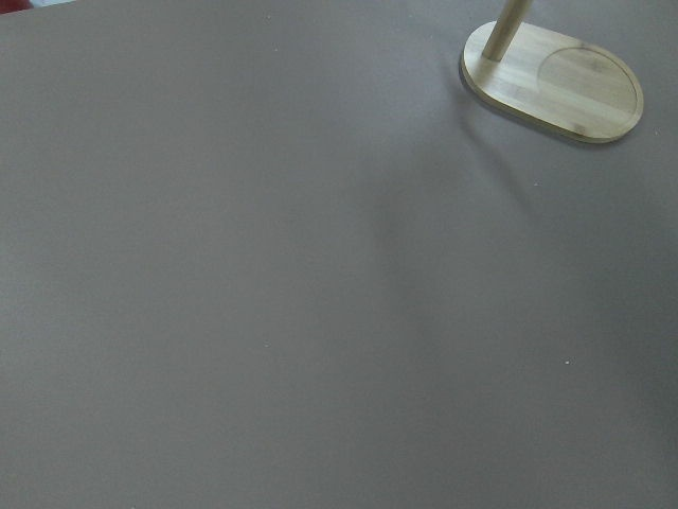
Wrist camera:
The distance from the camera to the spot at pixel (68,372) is 42.0 centimetres.
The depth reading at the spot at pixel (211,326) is 44.5 centimetres.
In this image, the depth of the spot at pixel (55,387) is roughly 41.5 centimetres.
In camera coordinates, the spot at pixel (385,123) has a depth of 53.9 centimetres.
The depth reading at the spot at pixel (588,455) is 43.4 centimetres.
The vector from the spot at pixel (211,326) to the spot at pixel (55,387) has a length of 13.6 centimetres.
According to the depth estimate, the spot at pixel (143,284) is 45.3 centimetres from the camera.
